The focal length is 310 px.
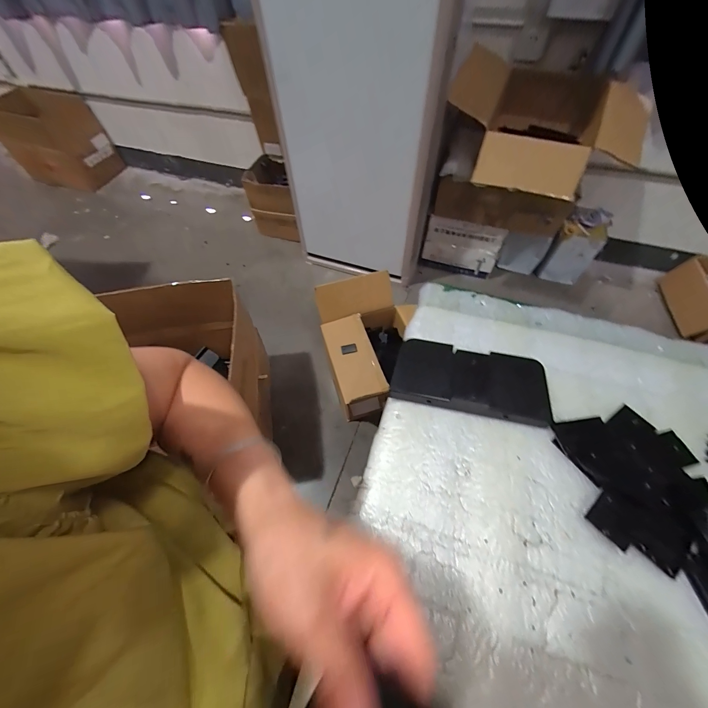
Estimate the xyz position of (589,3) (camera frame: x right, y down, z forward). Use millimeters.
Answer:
(672, -998, 881)

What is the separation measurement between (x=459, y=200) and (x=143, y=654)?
4.656ft

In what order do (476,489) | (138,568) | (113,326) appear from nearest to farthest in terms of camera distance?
(113,326) → (138,568) → (476,489)

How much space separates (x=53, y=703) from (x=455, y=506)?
274mm

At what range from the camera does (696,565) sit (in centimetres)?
26.0

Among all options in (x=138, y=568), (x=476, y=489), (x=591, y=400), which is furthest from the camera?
(x=591, y=400)

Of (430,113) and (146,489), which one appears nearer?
(146,489)

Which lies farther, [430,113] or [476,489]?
[430,113]

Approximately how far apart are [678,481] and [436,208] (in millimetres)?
1269

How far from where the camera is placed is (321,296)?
1193 mm

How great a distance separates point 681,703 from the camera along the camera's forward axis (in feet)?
0.718

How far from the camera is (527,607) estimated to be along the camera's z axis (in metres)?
0.250

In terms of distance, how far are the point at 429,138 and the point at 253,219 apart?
1.176 meters

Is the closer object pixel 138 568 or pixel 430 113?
pixel 138 568

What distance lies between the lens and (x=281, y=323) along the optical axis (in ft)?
4.978

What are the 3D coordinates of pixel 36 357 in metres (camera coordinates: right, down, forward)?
(-0.125, 0.001, 0.121)

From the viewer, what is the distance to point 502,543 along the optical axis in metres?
0.274

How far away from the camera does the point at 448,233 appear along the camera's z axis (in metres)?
1.406

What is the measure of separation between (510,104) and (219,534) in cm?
139.8

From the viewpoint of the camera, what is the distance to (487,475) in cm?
30.5

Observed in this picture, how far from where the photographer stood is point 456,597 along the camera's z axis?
0.836 feet

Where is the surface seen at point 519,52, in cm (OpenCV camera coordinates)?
(56.6, -103.1, 105.9)

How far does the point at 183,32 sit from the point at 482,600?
2185mm
